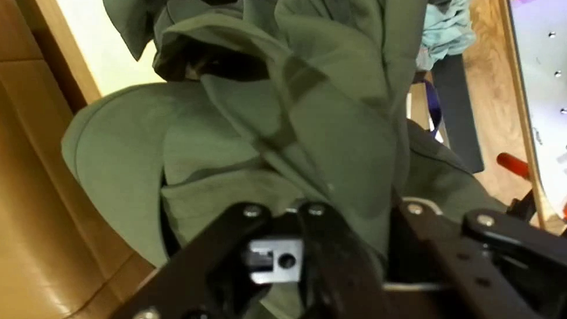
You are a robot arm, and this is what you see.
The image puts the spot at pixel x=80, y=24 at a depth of 76.8 cm.
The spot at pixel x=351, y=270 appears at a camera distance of 9.4 cm.
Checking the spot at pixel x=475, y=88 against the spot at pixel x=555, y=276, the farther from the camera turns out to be the spot at pixel x=475, y=88.
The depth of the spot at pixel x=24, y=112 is 102.5 cm.
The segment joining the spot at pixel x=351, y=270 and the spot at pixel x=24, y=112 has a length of 113.7 cm.
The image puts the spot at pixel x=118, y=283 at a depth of 112.5 cm.
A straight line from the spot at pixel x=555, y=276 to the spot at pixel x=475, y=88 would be 118.0 cm long.
